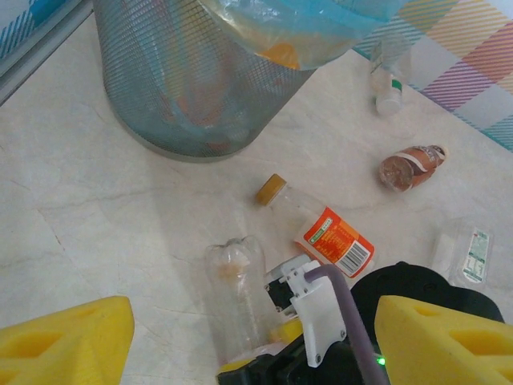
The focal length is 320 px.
Could you tell me the width of the white cap at (x=389, y=100)?
1.6 inches
How far is the brown bottle at (x=412, y=166) from where the picture was taken?
17.4 inches
Estimate how far from the lens the white cap at (x=389, y=100) is.
20.3 inches
